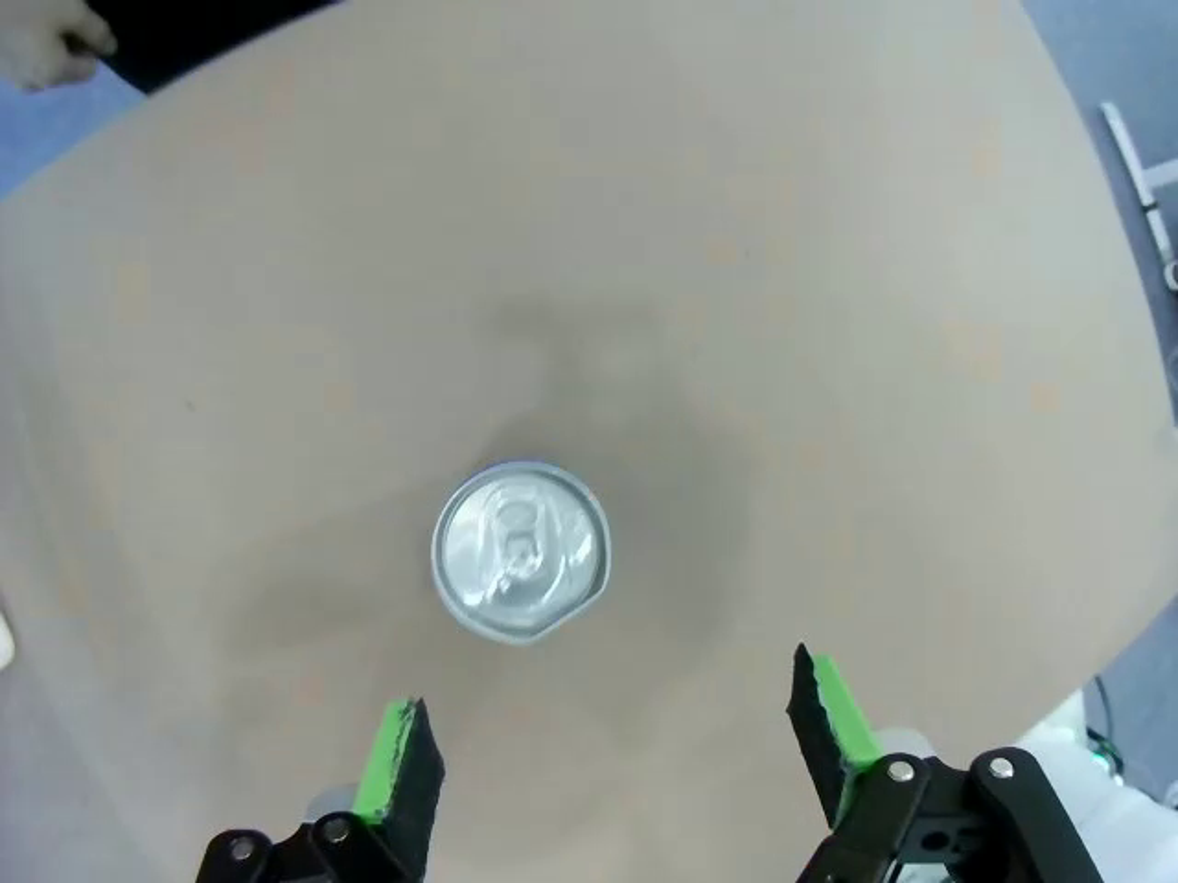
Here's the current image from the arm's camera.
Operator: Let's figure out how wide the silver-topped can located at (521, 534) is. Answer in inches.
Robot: 2.1 inches
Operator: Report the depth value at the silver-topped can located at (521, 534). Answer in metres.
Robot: 0.188 metres
